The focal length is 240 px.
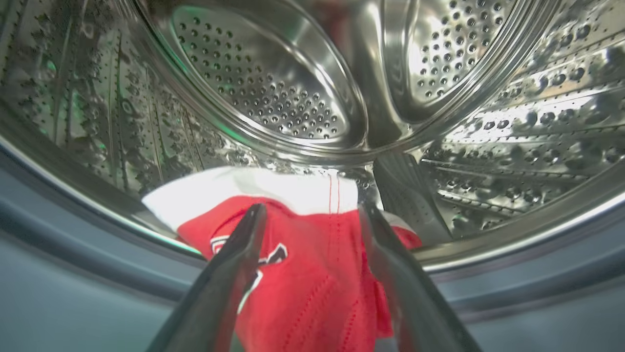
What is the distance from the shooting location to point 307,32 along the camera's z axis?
0.300m

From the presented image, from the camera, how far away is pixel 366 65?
0.315m

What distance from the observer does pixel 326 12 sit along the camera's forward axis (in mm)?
285

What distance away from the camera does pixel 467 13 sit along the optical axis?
0.259 metres

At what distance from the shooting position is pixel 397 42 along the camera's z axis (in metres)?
0.298
